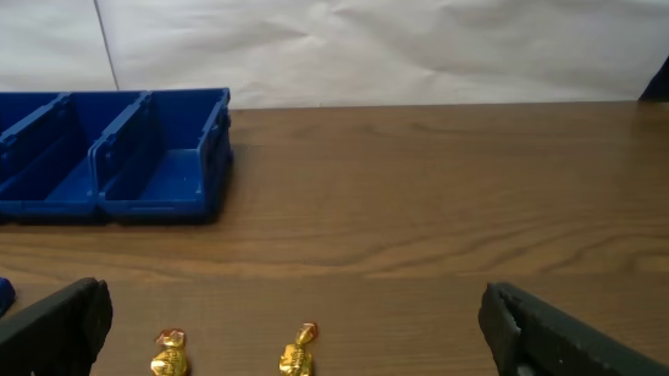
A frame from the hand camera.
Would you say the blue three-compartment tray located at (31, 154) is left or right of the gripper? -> left
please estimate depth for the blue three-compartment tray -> 40.4 centimetres
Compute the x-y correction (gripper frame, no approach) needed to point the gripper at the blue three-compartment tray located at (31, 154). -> left 27.8 centimetres, then down 11.3 centimetres
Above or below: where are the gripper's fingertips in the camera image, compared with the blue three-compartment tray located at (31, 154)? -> below
